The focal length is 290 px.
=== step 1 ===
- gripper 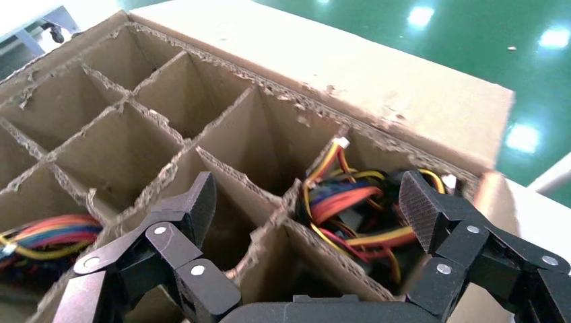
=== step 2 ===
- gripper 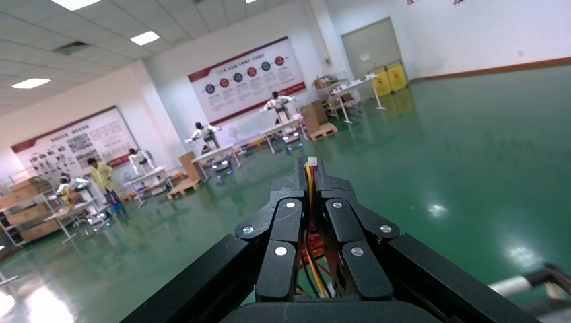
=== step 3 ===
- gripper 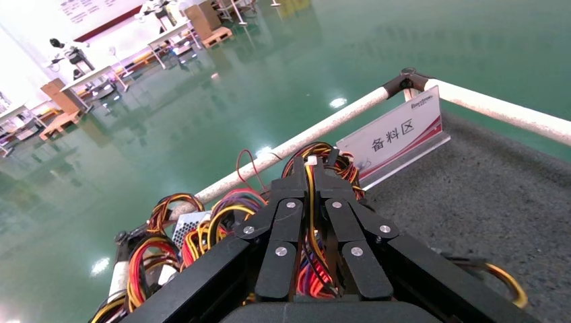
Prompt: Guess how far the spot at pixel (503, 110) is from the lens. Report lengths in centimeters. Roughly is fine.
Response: Seen from the camera, the spot at pixel (503, 110) lies at a depth of 42 cm.

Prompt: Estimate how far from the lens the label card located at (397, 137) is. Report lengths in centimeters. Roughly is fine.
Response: The camera sees the label card located at (397, 137) at a depth of 50 cm.

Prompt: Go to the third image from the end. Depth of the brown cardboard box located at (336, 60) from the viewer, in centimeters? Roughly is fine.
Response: Looking through the camera, the brown cardboard box located at (336, 60) is about 26 cm away.

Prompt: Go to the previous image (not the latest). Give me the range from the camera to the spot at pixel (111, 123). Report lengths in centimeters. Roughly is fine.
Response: The spot at pixel (111, 123) is at a depth of 741 cm.

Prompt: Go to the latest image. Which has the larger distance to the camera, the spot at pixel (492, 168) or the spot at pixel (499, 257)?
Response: Comparing the spot at pixel (499, 257) and the spot at pixel (492, 168), the more distant object is the spot at pixel (492, 168).

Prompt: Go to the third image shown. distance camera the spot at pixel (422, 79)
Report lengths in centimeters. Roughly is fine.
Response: The spot at pixel (422, 79) is at a depth of 56 cm.

